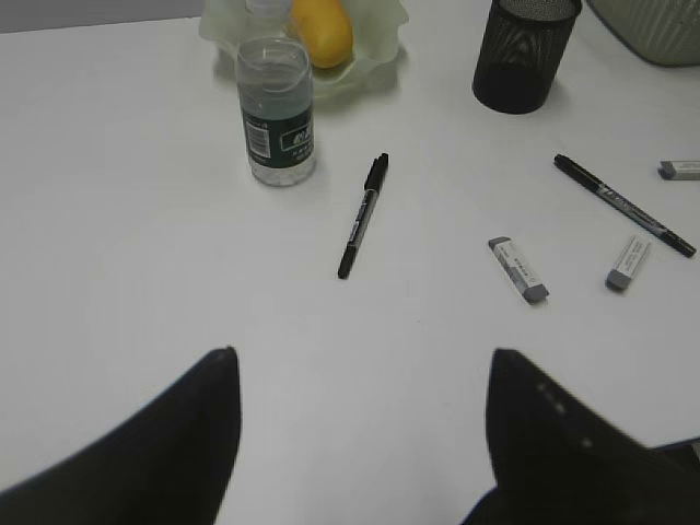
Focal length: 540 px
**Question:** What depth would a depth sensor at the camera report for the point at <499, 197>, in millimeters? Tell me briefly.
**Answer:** Depth: 480 mm.

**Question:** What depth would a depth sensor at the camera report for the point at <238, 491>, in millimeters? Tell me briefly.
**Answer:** Depth: 324 mm.

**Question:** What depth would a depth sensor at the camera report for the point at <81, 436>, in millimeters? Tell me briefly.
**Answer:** Depth: 341 mm.

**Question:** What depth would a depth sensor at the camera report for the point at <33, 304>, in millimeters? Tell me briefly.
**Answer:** Depth: 398 mm.

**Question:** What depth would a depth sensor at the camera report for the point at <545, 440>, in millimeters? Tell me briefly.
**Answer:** Depth: 88 mm.

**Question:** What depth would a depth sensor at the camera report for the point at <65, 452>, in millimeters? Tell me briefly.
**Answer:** Depth: 335 mm.

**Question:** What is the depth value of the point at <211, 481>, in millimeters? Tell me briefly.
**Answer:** 101 mm, roughly.

